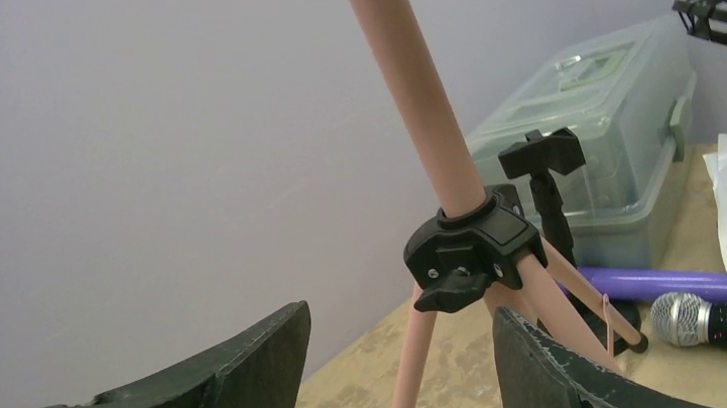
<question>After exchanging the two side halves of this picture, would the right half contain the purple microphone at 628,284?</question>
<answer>no</answer>
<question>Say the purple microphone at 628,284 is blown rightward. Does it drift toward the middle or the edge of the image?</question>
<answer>the edge</answer>
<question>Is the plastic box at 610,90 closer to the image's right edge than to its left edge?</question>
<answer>yes</answer>
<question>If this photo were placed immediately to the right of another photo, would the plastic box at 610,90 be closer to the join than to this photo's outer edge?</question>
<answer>no</answer>
